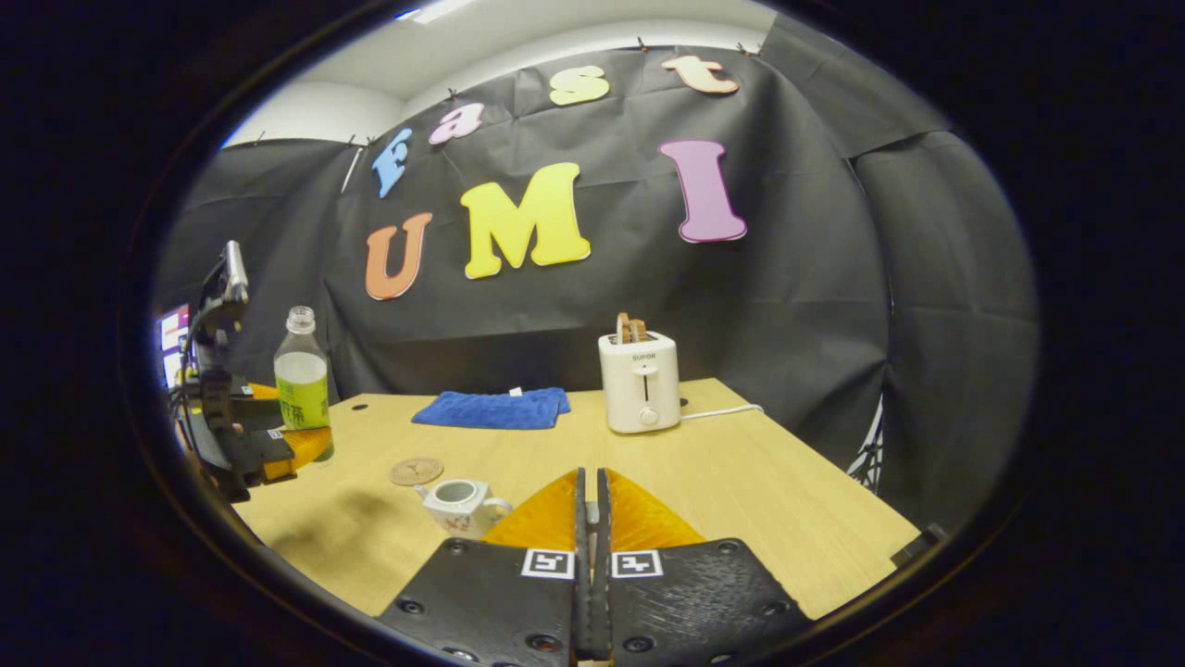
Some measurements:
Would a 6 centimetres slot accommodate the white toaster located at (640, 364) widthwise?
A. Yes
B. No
B
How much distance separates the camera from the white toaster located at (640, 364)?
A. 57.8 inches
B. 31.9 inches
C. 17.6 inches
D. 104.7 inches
C
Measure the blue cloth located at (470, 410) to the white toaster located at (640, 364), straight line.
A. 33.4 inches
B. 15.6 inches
B
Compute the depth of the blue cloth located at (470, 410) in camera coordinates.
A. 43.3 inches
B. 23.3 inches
B
